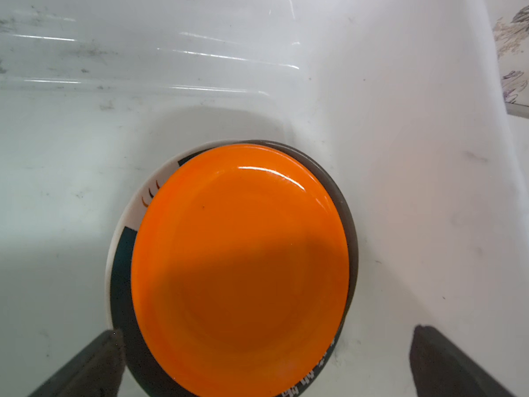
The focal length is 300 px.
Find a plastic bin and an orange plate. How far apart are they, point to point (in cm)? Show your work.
Plastic bin: at (402, 97), depth ≈ 20.2 cm
Orange plate: at (239, 272), depth ≈ 20.0 cm
Offset in the image plane ≈ 15.7 cm
Depth offset = 20.2 - 20.0 = 0.2 cm
Total distance = sqrt(offset in the image plane^2 + depth offset^2) = sqrt(15.7^2 + 0.2^2) = 15.7 cm
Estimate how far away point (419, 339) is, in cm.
9.2
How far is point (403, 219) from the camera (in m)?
0.210
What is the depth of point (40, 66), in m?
0.200
